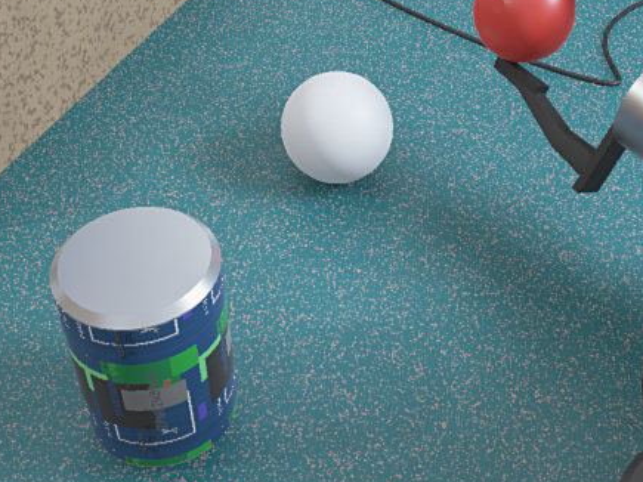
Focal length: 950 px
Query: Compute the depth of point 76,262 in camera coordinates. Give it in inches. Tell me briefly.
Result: Looks like 16.4 inches.
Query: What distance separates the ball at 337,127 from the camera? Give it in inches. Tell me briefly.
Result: Close to 22.3 inches.
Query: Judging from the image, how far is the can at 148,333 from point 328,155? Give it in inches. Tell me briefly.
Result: Looks like 8.3 inches.
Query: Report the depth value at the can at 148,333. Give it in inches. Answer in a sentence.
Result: The camera is 15.7 inches from the can at 148,333.
